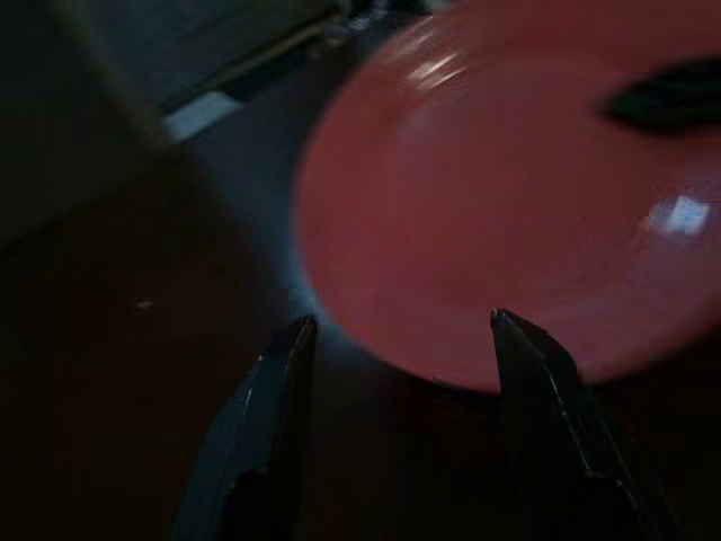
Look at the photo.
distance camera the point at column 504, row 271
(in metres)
About 0.186 m
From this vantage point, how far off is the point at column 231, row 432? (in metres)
About 0.071 m
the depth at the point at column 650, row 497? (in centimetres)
About 6.1 cm
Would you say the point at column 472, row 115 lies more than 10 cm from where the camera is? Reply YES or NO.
YES
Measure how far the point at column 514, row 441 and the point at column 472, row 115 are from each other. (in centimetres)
About 18.8 cm
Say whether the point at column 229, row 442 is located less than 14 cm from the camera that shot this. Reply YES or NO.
YES
